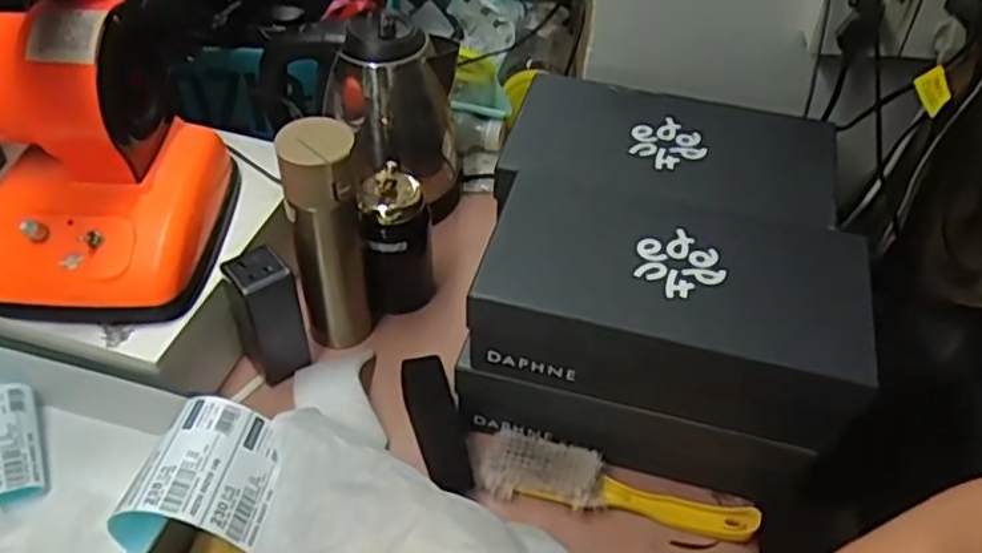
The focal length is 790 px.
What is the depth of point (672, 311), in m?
0.599
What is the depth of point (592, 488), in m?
0.658
